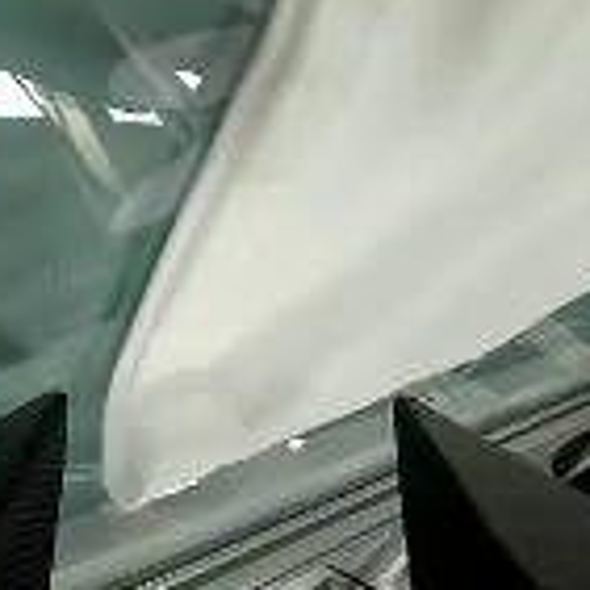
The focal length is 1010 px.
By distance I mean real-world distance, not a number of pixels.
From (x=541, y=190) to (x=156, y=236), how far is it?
0.440 feet

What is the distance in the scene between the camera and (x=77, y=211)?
6.05 inches

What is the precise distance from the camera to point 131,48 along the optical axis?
135 mm

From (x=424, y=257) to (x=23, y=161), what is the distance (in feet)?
0.45

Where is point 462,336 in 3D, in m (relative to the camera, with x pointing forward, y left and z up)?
(0.327, -0.054, -0.013)

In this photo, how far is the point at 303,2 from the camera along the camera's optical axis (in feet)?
0.49

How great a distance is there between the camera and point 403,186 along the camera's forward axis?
217 millimetres

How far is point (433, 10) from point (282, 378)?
0.11m

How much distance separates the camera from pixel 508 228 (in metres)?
0.28

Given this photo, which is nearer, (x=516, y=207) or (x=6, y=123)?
(x=6, y=123)

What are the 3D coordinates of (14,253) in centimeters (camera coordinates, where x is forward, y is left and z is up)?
(15.2, 4.3, 0.6)

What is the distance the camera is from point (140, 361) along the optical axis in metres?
0.20

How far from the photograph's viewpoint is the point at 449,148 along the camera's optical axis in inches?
8.55

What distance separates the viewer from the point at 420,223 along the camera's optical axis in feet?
0.78

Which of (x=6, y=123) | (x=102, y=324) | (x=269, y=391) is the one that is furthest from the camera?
(x=269, y=391)

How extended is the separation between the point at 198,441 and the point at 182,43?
5.41 inches

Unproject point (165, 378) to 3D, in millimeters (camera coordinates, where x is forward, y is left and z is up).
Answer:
(216, 28, -18)

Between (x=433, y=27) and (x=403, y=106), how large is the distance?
19 millimetres

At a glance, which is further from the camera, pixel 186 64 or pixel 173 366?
pixel 173 366

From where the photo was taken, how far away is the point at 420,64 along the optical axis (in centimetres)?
18.4

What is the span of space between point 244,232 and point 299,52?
0.04m

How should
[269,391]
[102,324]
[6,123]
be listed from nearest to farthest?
[6,123] → [102,324] → [269,391]

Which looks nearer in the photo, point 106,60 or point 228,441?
point 106,60
